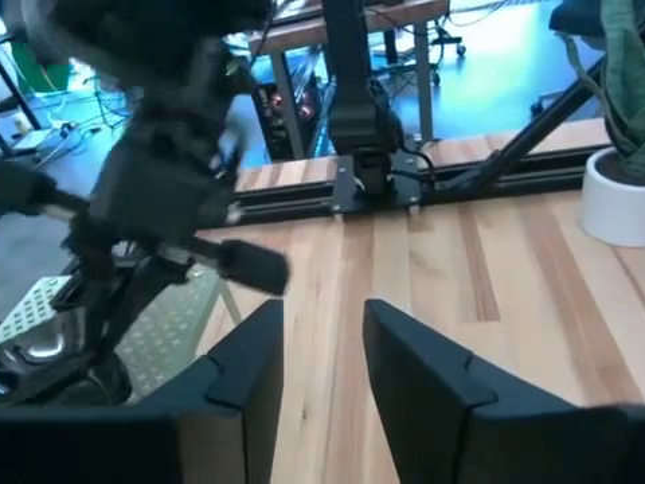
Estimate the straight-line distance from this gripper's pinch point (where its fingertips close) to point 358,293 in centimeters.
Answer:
41.8

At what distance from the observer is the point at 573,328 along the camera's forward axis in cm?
43.2

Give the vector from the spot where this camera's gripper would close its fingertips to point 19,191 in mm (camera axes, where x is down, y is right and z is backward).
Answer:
(-46, -157, -101)

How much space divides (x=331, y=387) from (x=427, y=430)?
0.38 m

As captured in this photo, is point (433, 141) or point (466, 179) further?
point (433, 141)

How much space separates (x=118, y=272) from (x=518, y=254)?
1.452 feet

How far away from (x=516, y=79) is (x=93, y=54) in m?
3.22

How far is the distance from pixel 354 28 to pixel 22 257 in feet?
9.36

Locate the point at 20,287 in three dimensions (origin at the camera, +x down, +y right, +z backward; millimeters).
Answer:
(254, -1706, -2309)

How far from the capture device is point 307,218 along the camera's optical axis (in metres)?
0.67

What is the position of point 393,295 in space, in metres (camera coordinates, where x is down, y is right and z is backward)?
(0.062, 0.080, -0.512)

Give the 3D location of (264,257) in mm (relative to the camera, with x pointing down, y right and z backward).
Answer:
(10, -37, -267)

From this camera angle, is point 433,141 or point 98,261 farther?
point 433,141

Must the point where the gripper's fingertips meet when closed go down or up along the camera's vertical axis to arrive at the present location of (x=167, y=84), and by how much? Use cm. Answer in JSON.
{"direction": "up", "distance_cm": 10.2}

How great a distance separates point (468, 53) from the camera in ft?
11.50

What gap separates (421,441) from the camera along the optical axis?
0.244ft

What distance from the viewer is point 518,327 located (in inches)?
17.53

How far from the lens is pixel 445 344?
0.08 metres

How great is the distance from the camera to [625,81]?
0.44 m

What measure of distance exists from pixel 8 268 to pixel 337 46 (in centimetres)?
280.3

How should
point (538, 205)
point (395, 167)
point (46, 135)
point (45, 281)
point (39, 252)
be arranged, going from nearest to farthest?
point (45, 281) < point (538, 205) < point (395, 167) < point (39, 252) < point (46, 135)

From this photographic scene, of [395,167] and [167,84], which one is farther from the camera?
[395,167]

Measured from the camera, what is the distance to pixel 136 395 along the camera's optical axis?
29.7 centimetres

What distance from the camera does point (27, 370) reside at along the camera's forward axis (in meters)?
0.24

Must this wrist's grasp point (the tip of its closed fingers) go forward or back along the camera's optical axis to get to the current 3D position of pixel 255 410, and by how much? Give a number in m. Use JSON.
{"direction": "back", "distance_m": 0.044}

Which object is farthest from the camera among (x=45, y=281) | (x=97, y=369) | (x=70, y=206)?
(x=45, y=281)

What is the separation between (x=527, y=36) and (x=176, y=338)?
3.94 m
